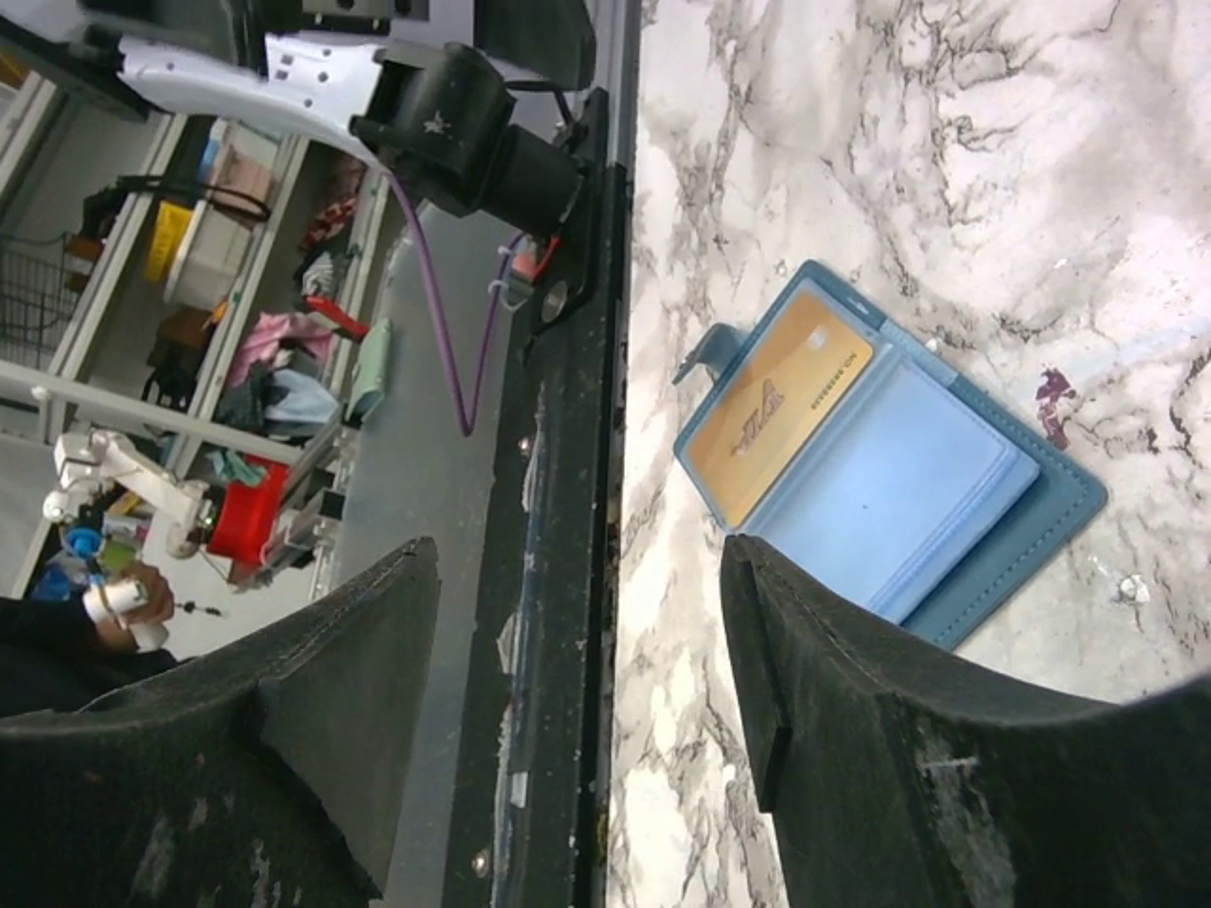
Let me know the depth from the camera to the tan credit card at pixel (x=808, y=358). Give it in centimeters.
28.1 cm.
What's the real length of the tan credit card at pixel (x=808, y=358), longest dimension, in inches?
3.4 in.
